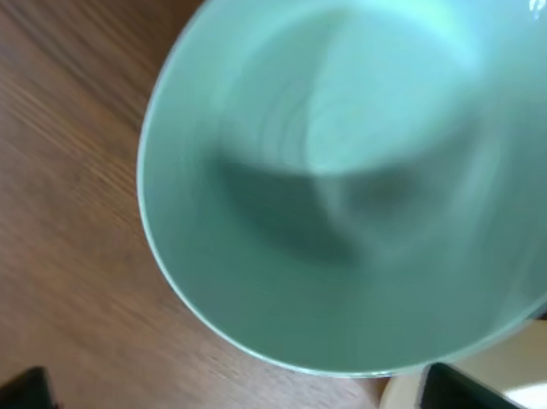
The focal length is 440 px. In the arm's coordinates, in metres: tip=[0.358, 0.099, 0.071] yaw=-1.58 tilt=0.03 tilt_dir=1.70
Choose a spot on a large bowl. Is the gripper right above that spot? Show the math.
Large bowl: pixel (395, 132)
Where the gripper would land: (247, 236)
Offset right in the image ≈ 0.050 m
Offset up in the image ≈ 0.037 m
Image right, in the arm's axes = (cos(yaw), sin(yaw)) = (cos(-1.58), sin(-1.58)) = (-0.009, -1.000)
Image up, in the arm's axes = (-sin(yaw), cos(yaw)) = (1.000, -0.009)
Move = offset right · image right + offset up · image up = 0.050 · (-0.009, -1.000) + 0.037 · (1.000, -0.009) = (0.037, -0.050) m
New position = tip + move = (0.358, 0.099) + (0.037, -0.050) = (0.395, 0.049) m
Distance to move = √(0.037² + (-0.050)²) = 0.062 m
Lined up (within 0.02 m)? 0.062 ≥ 0.02, so no
